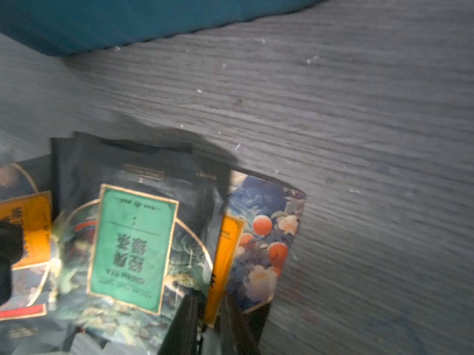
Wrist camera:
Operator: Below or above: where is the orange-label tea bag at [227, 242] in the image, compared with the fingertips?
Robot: Above.
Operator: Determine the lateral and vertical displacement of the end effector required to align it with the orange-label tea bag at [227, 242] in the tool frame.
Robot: 0.005 m right / 0.027 m up.
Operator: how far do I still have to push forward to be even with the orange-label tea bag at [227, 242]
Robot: 0.007 m forward.
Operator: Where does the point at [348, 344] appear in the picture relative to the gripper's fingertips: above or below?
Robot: Below.
